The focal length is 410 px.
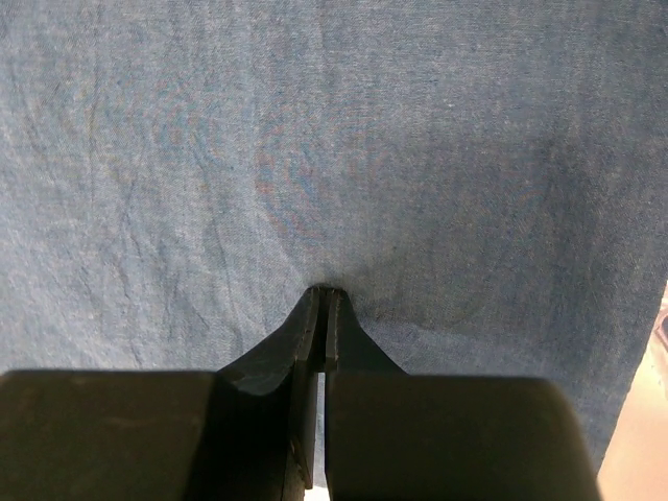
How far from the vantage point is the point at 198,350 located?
6.45 inches

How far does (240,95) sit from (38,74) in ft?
0.217

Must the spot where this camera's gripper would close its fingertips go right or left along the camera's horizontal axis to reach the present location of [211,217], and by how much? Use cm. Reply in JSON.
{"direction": "left", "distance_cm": 3.8}

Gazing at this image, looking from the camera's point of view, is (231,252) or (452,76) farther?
(231,252)

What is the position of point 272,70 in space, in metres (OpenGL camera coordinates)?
(-0.020, 0.050, -0.114)

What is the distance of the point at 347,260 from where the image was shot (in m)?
0.136

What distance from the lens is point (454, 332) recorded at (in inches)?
5.47

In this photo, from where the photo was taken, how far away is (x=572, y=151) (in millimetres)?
110

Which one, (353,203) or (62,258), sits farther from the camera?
(62,258)

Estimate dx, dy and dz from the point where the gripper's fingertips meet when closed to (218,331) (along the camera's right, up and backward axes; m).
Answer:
(-0.042, -0.013, -0.008)

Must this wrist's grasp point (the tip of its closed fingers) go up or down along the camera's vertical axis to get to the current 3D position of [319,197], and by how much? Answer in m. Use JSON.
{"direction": "up", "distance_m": 0.035}

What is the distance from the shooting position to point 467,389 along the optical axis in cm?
3.3

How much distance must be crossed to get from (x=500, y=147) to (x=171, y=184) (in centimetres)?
10.3

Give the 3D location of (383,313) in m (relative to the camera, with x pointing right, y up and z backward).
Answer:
(0.014, -0.023, -0.142)

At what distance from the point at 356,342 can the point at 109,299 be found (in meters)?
0.116

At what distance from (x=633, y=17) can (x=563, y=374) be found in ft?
0.346

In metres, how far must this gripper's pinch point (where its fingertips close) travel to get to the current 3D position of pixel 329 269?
0.016

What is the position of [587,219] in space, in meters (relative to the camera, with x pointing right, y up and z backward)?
(0.070, 0.008, -0.116)

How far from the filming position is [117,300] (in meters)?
0.160

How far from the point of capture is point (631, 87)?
0.101 m

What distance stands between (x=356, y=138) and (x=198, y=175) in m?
0.053

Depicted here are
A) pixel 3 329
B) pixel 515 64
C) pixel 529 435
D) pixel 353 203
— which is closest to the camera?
pixel 529 435

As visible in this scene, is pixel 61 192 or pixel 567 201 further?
pixel 61 192

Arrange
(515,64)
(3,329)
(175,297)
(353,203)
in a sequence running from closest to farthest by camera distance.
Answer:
(515,64) → (353,203) → (175,297) → (3,329)

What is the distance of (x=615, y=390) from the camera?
13.7 cm

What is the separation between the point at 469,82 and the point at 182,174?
9.2 cm

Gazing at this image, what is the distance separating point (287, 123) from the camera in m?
0.120
